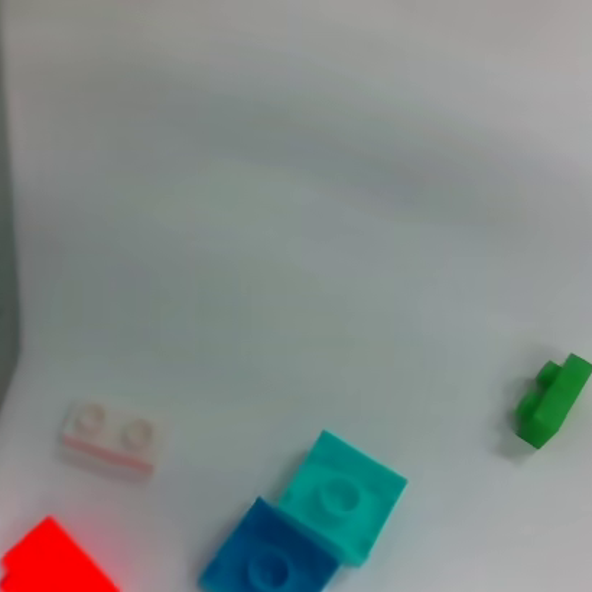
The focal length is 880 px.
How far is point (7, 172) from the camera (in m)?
0.22
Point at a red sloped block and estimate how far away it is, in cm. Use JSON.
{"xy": [51, 573], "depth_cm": 25.5}
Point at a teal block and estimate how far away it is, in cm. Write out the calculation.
Location: (342, 494)
Opposite edges: (296, 473), (383, 526)
Size in the image = sqrt((383 - 296)**2 + (526 - 473)**2) = 102 px
Physical size ~ 3.2 cm
Distance from the camera = focal length * physical size / size in the image = 880 * 3.2 / 102 = 27.6 cm
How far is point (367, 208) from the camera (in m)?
0.35
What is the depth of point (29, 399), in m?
0.30
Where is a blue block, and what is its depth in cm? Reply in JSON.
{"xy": [269, 573], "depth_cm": 26.7}
